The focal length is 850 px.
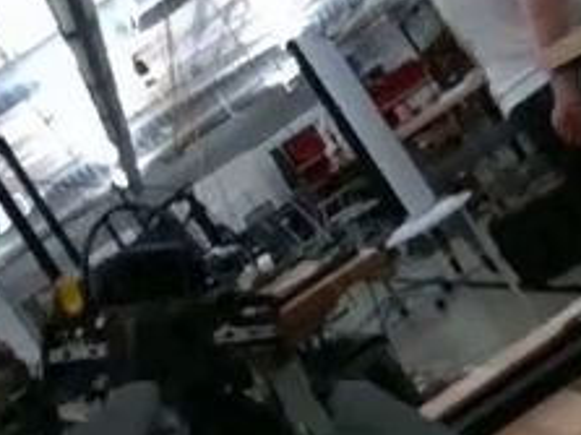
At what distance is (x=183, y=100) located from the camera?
5700 mm

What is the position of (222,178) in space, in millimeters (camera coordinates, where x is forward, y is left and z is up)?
(5399, 445, 246)

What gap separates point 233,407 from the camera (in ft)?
2.35

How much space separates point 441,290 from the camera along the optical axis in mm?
5437

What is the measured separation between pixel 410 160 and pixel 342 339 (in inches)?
42.53

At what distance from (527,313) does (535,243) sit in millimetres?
573

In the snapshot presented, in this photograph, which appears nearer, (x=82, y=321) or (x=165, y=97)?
(x=82, y=321)

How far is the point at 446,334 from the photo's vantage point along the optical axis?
14.299 ft

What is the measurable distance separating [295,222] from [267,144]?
2.086 ft

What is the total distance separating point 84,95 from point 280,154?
1375 mm

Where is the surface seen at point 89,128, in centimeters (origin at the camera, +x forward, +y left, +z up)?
(556.0, 134.8, 59.4)

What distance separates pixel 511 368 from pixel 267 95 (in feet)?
16.62

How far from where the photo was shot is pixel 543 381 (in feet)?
2.58

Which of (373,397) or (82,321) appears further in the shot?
(82,321)

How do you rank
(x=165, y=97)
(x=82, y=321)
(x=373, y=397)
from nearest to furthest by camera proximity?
(x=373, y=397) → (x=82, y=321) → (x=165, y=97)

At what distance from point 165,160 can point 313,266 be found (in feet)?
10.37

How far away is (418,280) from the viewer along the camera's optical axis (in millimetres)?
5778

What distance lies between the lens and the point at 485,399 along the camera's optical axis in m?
0.81

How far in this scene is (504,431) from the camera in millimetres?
770

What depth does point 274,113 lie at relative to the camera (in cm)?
580.0

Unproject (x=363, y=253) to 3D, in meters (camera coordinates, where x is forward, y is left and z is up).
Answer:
(2.441, -0.198, -0.106)

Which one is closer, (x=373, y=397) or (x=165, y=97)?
(x=373, y=397)

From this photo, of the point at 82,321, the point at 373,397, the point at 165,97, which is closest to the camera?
the point at 373,397
